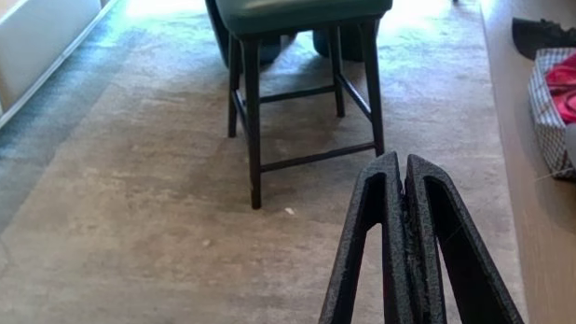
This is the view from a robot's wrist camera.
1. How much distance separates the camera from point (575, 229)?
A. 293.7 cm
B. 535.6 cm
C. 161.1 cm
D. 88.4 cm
C
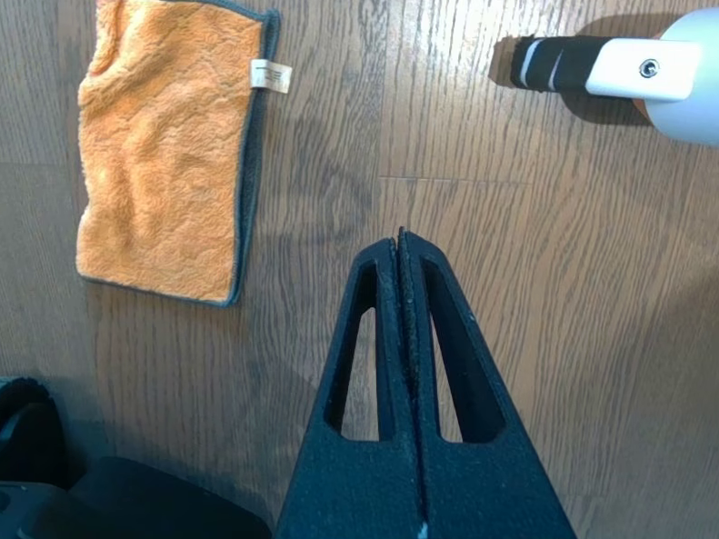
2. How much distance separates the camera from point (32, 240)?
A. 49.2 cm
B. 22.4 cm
A
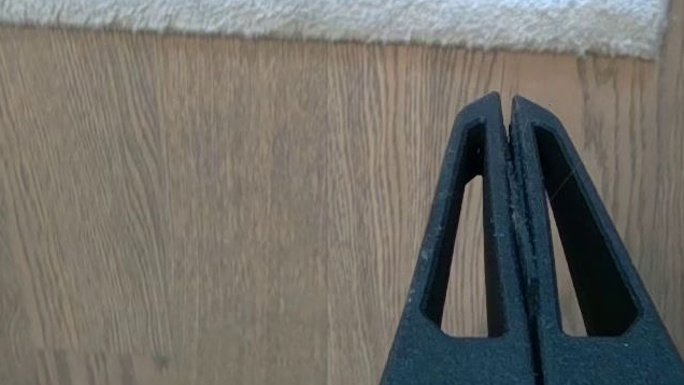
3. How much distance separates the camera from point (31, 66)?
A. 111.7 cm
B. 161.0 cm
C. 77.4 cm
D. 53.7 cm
D
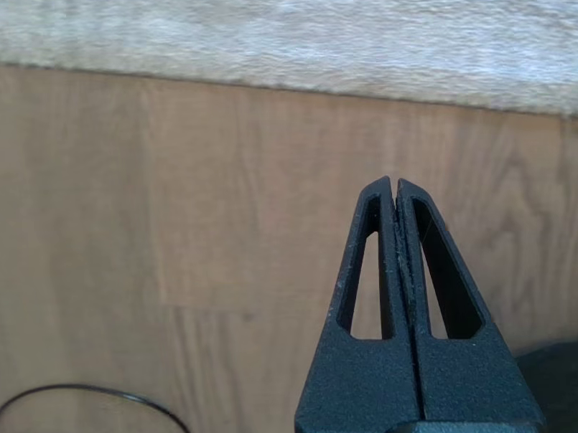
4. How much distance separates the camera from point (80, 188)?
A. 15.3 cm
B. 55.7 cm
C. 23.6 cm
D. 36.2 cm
B
